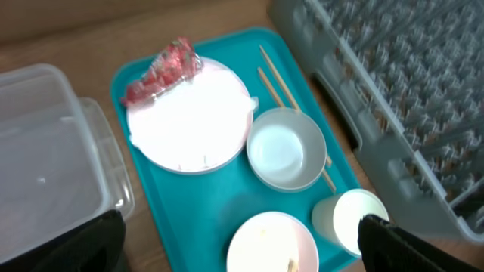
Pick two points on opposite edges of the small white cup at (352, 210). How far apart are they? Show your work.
True size: about 7.9 cm
Opposite edges: (330, 240), (368, 191)
Apparent size = sqrt((368 - 330)^2 + (240 - 191)^2) = 62 px
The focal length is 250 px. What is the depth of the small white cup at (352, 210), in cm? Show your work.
Depth = focal length * true size / apparent size = 250 * 7.9 / 62 = 31.9 cm
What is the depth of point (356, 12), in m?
0.435
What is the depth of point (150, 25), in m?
0.429
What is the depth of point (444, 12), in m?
0.513
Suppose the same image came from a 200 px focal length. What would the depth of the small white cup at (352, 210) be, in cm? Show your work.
Depth = focal length * true size / apparent size = 200 * 7.9 / 62 = 25.5 cm
